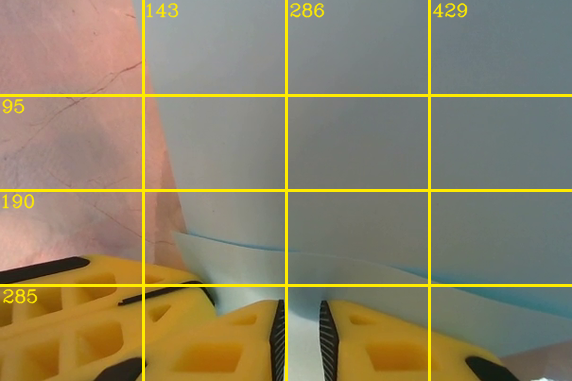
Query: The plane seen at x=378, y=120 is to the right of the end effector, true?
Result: yes
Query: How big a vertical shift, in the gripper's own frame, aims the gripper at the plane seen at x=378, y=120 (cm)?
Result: 5.2 up
